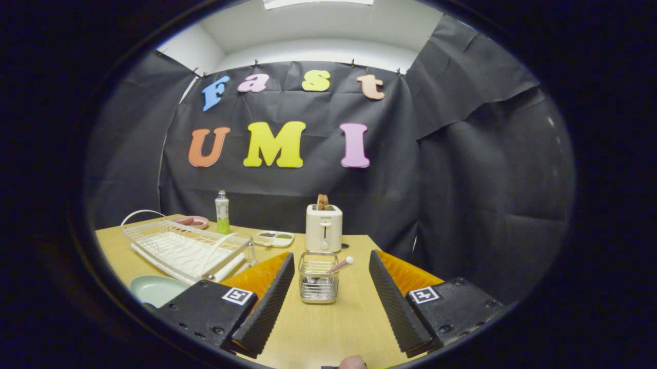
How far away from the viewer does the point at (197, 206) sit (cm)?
75.3 cm.

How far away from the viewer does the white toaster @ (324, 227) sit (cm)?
50.3 cm.

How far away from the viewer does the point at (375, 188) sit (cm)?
92.3 cm.

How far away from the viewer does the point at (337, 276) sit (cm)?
25.3 cm.

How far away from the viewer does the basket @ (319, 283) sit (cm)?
24.8 cm.

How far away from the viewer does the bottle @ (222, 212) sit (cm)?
55.9 cm.

